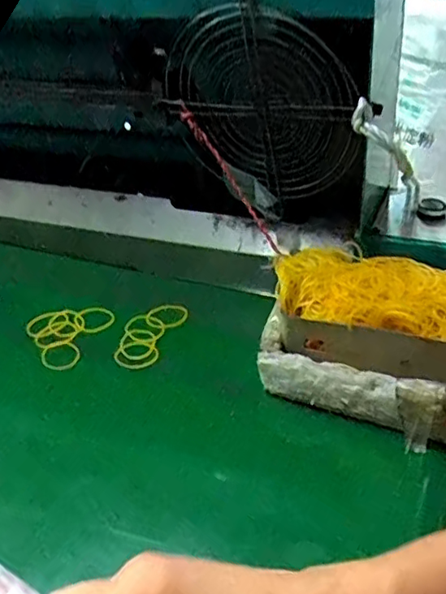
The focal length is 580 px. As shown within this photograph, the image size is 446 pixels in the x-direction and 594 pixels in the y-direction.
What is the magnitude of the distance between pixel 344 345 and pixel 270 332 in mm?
70

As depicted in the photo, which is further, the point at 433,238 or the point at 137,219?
the point at 137,219

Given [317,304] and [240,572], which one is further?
[317,304]

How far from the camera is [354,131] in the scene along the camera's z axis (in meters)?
0.504

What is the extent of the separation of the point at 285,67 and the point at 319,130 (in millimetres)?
62

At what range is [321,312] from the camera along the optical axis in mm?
505

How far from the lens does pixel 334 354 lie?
0.510m

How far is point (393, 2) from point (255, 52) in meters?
0.151

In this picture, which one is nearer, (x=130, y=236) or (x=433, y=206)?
(x=433, y=206)

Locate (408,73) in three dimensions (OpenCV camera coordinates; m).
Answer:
(0.508, -0.614, 1.592)

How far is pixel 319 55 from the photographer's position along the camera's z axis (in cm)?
47.7

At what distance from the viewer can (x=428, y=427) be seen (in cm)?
46.2

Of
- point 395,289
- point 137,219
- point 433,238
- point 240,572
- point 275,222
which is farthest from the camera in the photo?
point 137,219

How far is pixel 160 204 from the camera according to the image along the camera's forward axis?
2.254 feet

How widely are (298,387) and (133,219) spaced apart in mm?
317

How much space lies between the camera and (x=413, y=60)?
157.8 cm

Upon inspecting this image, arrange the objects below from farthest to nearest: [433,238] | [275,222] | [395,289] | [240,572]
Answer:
1. [275,222]
2. [433,238]
3. [395,289]
4. [240,572]

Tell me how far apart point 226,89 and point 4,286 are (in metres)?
0.361

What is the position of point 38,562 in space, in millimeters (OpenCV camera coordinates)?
(-132, 191, 417)

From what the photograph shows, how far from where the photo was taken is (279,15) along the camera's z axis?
46.8 cm

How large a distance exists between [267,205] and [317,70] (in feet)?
0.514

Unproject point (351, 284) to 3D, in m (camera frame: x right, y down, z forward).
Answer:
(0.111, -0.011, 0.501)

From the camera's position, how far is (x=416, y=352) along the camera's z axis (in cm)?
47.6
